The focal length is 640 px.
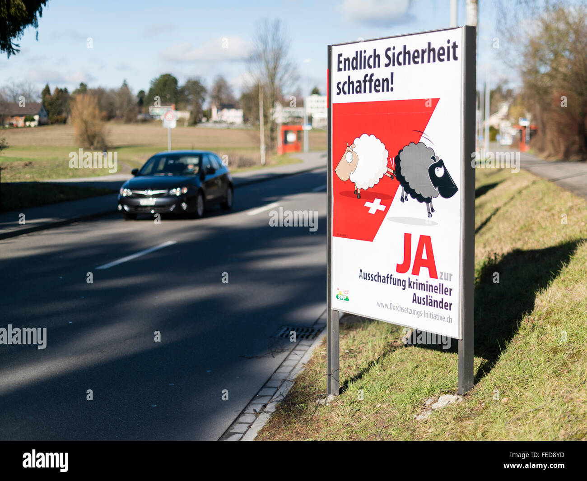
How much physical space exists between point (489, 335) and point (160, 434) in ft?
9.43

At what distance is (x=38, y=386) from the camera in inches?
200

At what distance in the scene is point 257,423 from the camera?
4.50 metres

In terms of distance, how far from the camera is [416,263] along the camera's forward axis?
4359 mm

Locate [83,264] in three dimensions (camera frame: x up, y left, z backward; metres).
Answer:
(-0.38, 3.34, -10.20)

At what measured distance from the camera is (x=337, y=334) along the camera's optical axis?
4914 millimetres

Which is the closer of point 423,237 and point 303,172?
point 423,237

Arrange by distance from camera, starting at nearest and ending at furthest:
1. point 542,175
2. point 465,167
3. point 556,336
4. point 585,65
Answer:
point 465,167 < point 556,336 < point 542,175 < point 585,65

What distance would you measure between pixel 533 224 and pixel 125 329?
658 cm

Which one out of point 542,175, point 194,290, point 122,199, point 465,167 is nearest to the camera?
point 465,167

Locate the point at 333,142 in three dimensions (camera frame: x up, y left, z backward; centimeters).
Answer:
(74, -30, -486)

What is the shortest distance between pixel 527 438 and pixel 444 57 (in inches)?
92.1

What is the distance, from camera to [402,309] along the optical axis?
445cm

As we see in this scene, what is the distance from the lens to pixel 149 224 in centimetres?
1502

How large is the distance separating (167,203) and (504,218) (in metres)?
7.45

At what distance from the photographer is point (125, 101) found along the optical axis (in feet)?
221

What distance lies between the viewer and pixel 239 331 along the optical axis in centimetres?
680

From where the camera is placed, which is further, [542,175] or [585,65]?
[585,65]

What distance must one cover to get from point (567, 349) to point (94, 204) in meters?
15.8

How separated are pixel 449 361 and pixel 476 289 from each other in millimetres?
2287

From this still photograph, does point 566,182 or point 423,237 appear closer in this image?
point 423,237

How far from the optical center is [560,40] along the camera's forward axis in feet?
111

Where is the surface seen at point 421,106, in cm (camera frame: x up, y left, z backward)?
(89, -85, -425)
